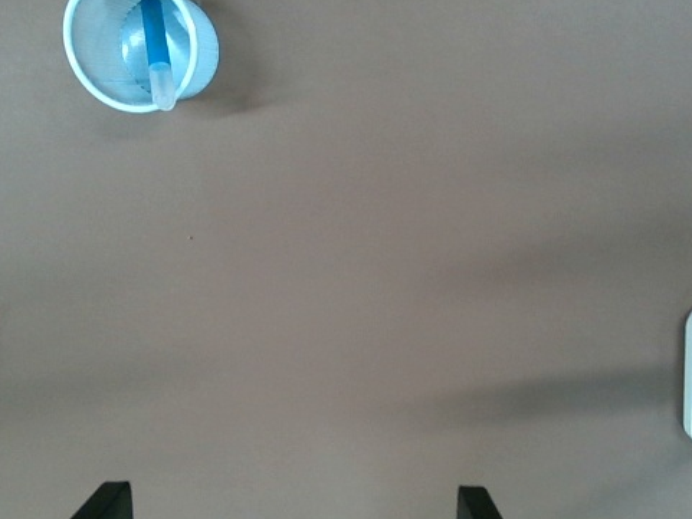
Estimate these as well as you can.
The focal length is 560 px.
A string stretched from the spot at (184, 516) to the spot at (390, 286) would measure 36.6 cm.
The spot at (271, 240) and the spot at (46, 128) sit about 21.9 cm from each other.
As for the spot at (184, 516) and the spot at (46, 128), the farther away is the spot at (184, 516).
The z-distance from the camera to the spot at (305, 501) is 61.5 cm.
